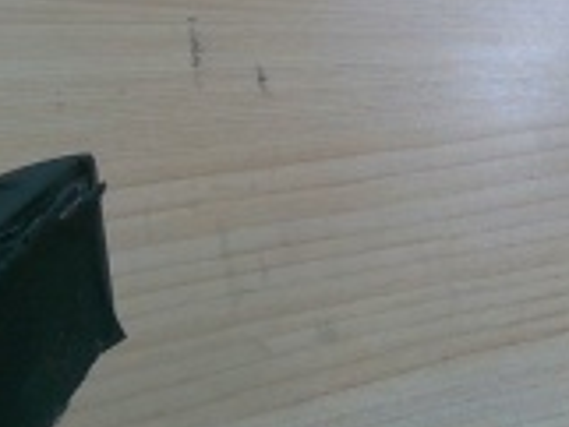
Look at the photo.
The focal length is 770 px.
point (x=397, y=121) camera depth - 25.4 cm
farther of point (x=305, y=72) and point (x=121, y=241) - point (x=305, y=72)
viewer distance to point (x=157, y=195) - 22.8 cm
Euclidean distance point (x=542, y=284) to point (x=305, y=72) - 11.4 cm
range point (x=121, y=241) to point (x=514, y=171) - 12.0 cm
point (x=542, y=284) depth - 20.9 cm
